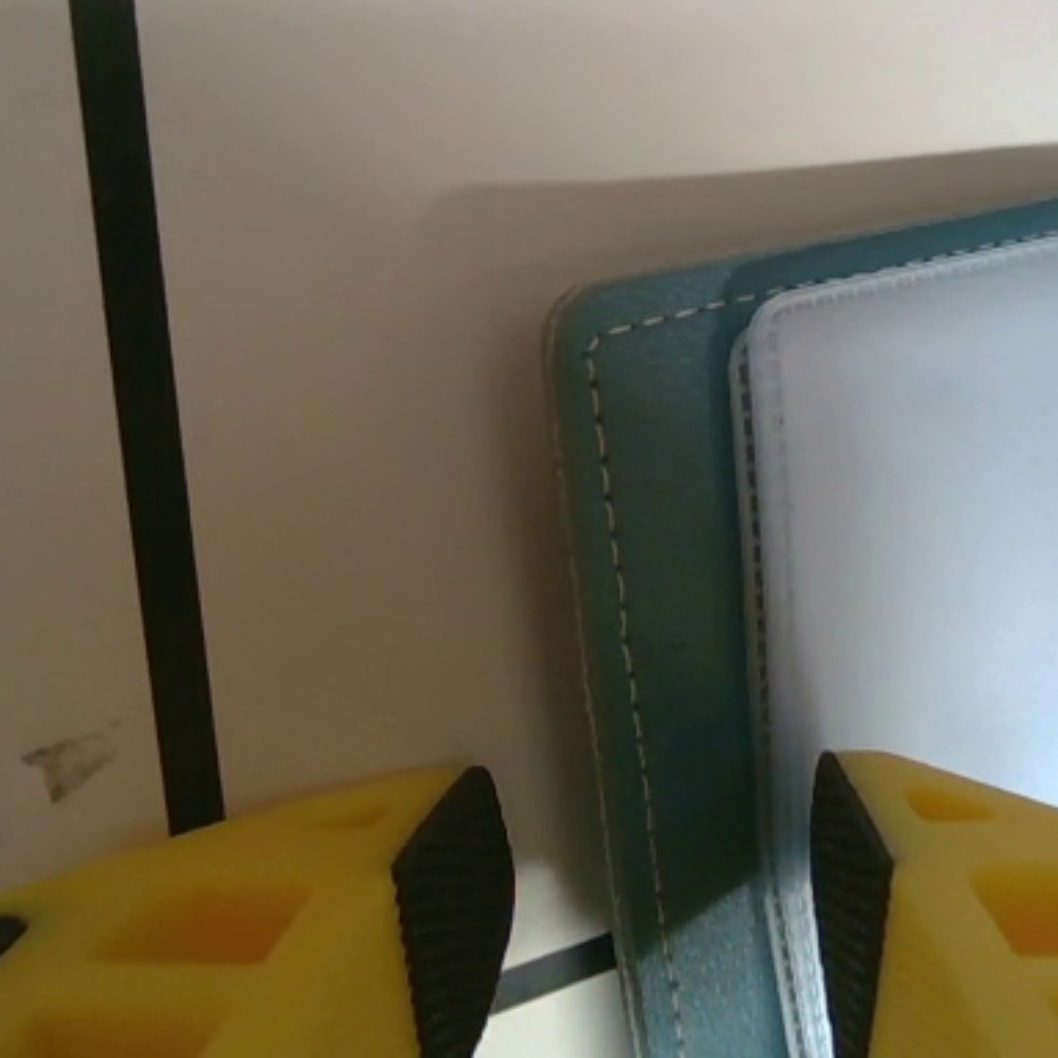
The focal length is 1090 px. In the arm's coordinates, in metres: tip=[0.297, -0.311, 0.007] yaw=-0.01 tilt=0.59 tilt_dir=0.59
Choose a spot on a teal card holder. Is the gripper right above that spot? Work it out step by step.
Teal card holder: at (673, 563)
Spot straight below the gripper: (642, 800)
Offset right in the image ≈ 0.001 m
Offset up in the image ≈ 0.022 m
Image right, in the arm's axes = (cos(yaw), sin(yaw)) = (cos(-0.01), sin(-0.01)) = (1.000, -0.010)
Image up, in the arm's axes = (-sin(yaw), cos(yaw)) = (0.010, 1.000)
Move = offset right · image right + offset up · image up = 0.001 · (1.000, -0.010) + 0.022 · (0.010, 1.000) = (0.001, 0.022) m
Goal = tip + move = (0.297, -0.311) + (0.001, 0.022) = (0.298, -0.289) m
Distance to move = √(0.001² + 0.022²) = 0.022 m
Lined up (within 0.02 m)? 0.022 ≥ 0.02, so no
